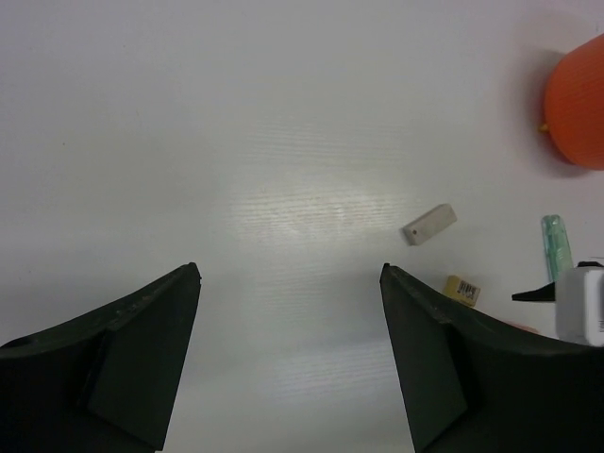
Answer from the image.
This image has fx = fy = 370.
Please report the distance between the lens and the orange divided bowl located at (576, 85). [cm] Answer: roughly 37.4 centimetres
How far do the fingertips need to slide left or right to match up with the orange divided bowl? [cm] Answer: right: 28.5 centimetres
